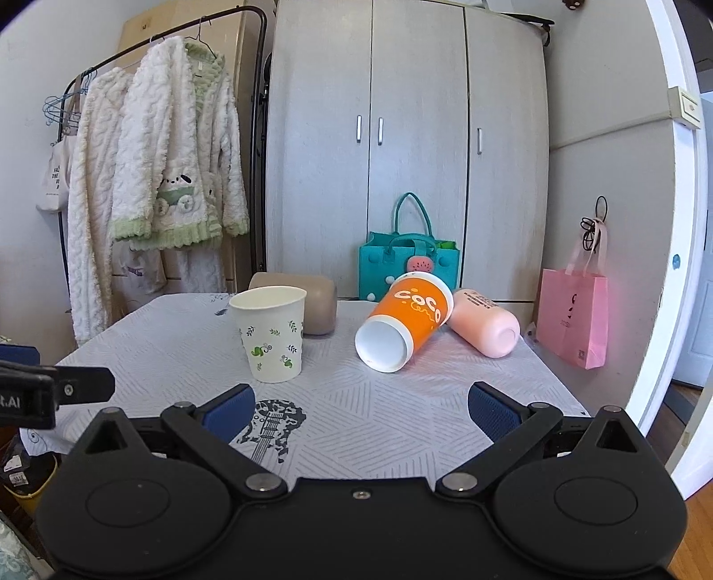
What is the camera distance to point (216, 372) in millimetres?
311

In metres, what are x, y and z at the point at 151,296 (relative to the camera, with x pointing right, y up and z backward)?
(-0.897, 0.062, -1.230)

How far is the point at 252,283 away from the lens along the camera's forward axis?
1.250 ft

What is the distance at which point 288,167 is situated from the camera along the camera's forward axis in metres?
1.008

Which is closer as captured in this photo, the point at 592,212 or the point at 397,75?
the point at 592,212

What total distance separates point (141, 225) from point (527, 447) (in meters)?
0.813

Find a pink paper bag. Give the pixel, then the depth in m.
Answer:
(573,317), 0.828 m

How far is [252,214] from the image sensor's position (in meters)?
1.051

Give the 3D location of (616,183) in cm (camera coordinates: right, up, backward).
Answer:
(71.7, 35.6, -66.9)

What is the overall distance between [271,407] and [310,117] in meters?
0.998

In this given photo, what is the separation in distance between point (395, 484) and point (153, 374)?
32.3 centimetres

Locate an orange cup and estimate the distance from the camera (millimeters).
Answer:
(403, 328), 314 millimeters

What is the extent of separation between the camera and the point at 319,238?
108.6 centimetres

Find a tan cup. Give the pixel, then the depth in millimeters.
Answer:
(319,308), 387 millimeters

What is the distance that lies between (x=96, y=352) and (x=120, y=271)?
1.147m

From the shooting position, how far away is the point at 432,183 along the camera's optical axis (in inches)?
40.80

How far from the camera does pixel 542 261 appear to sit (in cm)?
113.8

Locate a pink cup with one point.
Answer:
(484, 328)

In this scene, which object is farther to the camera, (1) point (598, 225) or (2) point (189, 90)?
(1) point (598, 225)

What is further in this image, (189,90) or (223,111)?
(223,111)

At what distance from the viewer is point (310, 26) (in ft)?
2.715
